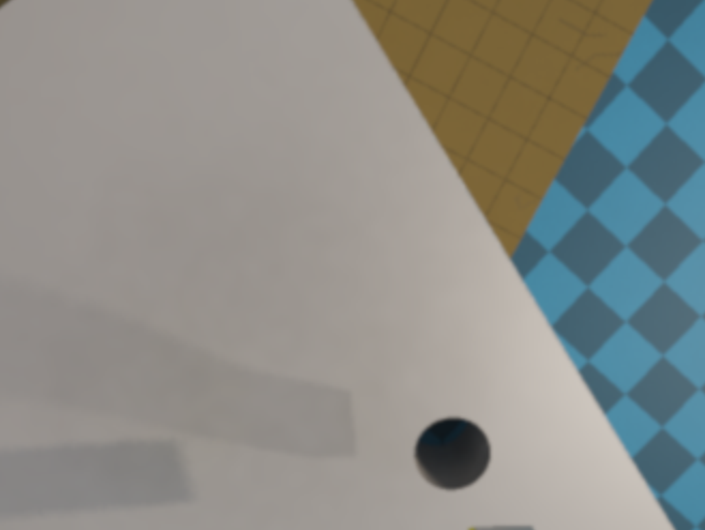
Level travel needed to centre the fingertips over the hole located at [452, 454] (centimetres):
3.6
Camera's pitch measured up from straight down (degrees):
6
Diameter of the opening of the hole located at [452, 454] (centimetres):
1.5
